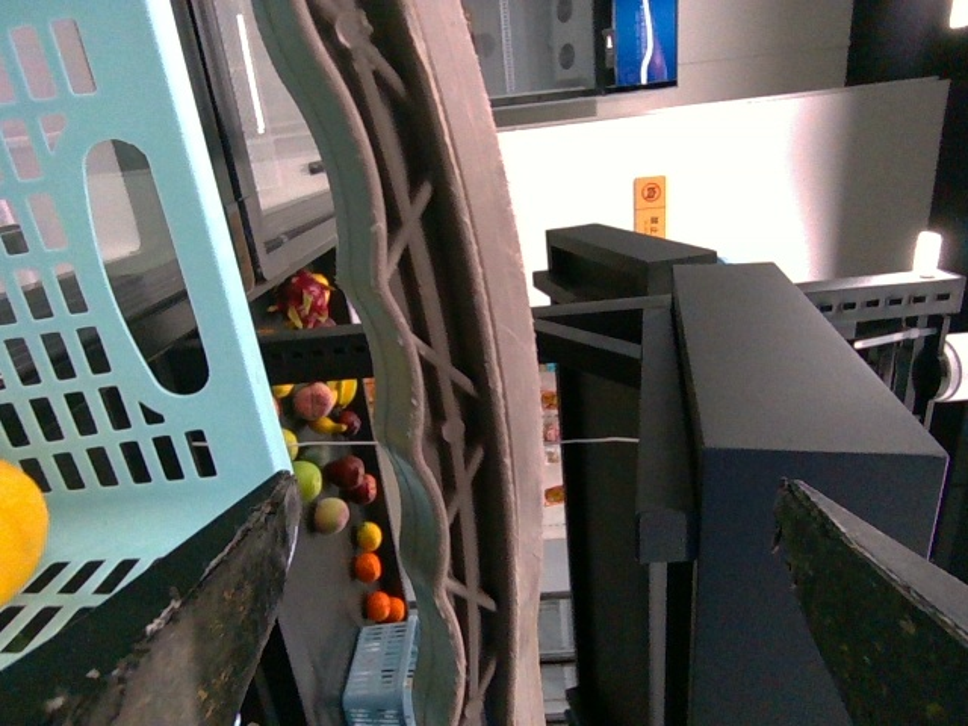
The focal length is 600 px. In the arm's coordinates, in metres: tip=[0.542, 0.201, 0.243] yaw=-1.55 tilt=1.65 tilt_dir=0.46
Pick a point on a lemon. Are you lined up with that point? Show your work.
Lemon: at (24, 521)
Spot straight below the gripper: (476, 505)
Gap right in the image ~ 0.020 m (as if seen from straight overhead; perspective puts the point's pixel left of the landing spot)
Gap up in the image ~ 0.144 m (as if seen from straight overhead; perspective puts the point's pixel below the landing spot)
Image right, in the arm's axes = (cos(yaw), sin(yaw)) = (cos(-1.55), sin(-1.55)) = (0.021, -1.000)
Image up, in the arm's axes = (-sin(yaw), cos(yaw)) = (1.000, 0.021)
Move = gap right * image right + gap up * image up = 0.020 * (0.021, -1.000) + 0.144 * (1.000, 0.021) = (0.144, -0.017) m
Goal = tip + move = (0.542, 0.201) + (0.144, -0.017) = (0.686, 0.184) m
Length of the move = sqrt(0.144**2 + (-0.017)**2) = 0.145 m
Lined up (within 0.02 m)? 0.145 >= 0.02, so no
